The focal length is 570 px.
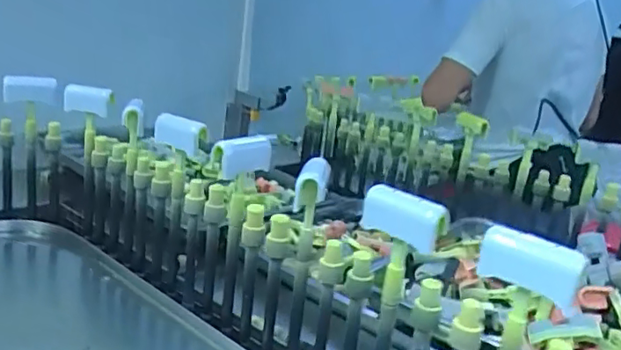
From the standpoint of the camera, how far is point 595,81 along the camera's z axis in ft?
4.430

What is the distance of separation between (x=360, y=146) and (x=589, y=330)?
2.742ft

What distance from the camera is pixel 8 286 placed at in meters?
0.887

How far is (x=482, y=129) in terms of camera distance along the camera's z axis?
1053 millimetres

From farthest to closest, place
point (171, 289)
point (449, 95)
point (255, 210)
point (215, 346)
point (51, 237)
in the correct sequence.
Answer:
1. point (449, 95)
2. point (51, 237)
3. point (171, 289)
4. point (215, 346)
5. point (255, 210)

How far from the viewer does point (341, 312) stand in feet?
2.519

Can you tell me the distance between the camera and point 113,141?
0.790 meters

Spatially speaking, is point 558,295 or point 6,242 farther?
point 6,242

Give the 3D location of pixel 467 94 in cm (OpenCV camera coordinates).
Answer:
(44.1, -22.6, 160.1)

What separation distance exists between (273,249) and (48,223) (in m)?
0.461

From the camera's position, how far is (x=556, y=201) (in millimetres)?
1008

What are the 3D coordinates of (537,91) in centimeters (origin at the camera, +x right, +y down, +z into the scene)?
(52.1, -19.0, 130.6)

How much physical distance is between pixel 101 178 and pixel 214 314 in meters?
0.265

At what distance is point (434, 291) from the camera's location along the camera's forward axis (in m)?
0.496

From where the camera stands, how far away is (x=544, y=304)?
2.260 feet

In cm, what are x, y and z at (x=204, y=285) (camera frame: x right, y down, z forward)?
(-15.6, 16.2, 83.7)

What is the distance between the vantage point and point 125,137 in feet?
2.612

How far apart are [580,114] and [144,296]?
113.1 cm

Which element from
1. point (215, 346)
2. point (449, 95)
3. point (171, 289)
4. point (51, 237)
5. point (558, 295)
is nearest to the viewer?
point (558, 295)

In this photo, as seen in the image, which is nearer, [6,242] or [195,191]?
[195,191]

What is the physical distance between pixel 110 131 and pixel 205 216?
0.751ft

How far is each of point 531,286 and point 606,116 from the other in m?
2.264

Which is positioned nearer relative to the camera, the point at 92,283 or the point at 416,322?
the point at 416,322
